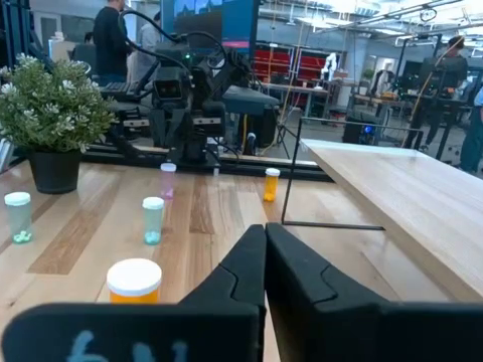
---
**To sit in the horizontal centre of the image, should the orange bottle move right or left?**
right

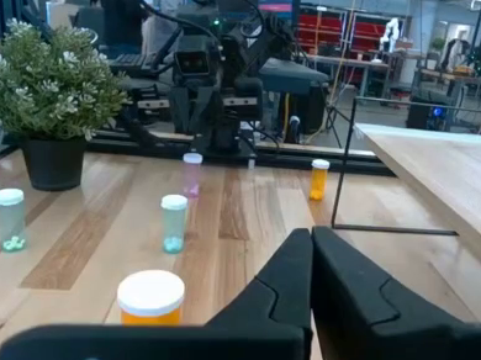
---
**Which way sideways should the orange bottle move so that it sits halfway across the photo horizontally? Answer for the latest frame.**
right

